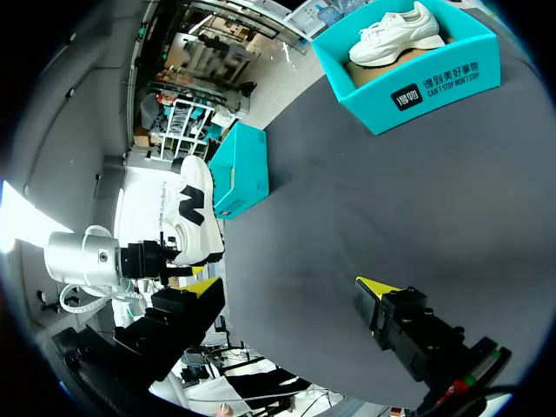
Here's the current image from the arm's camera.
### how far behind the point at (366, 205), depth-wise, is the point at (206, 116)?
2578 millimeters.

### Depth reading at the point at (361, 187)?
371 millimeters.

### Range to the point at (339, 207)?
414 millimeters.

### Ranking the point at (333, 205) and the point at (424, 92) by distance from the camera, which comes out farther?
The point at (333, 205).

